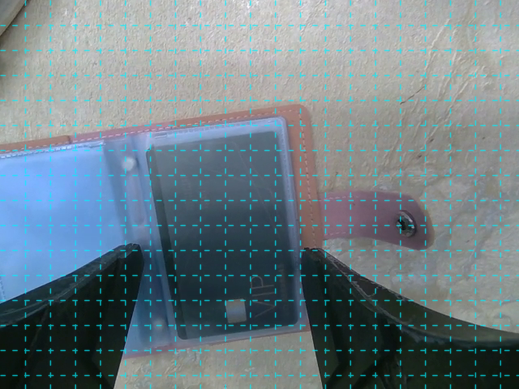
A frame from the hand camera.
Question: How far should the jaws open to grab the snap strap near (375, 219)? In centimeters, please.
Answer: 2.2 cm

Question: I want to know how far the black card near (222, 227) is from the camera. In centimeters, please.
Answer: 15.6 cm

